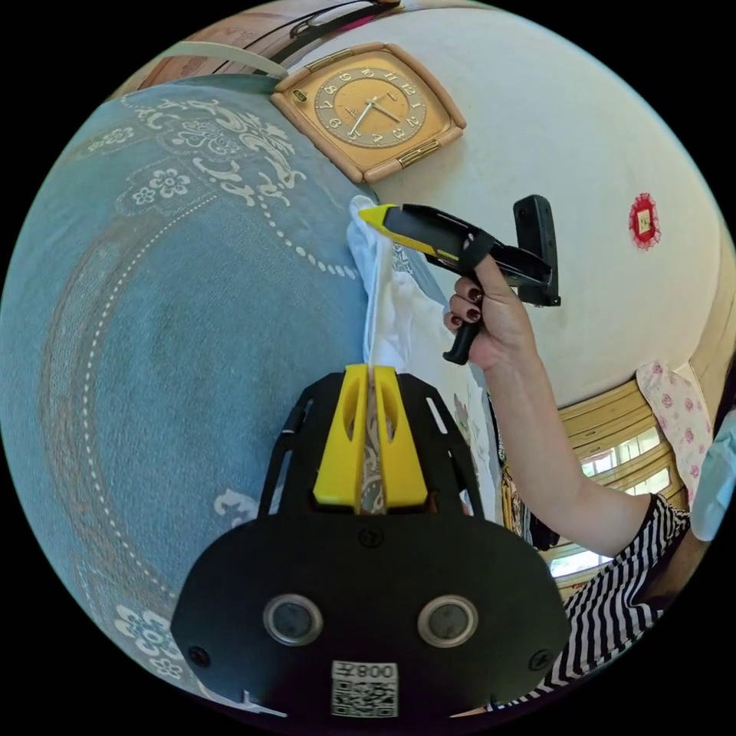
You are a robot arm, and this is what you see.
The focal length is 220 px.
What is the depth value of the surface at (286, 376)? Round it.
Somewhere near 13cm.
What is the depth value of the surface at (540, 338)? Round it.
Somewhere near 90cm.
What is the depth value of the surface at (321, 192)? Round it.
Somewhere near 25cm.
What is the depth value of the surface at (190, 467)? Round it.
Somewhere near 7cm.
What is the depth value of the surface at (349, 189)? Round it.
Somewhere near 35cm.
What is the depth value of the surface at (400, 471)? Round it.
Somewhere near 7cm.
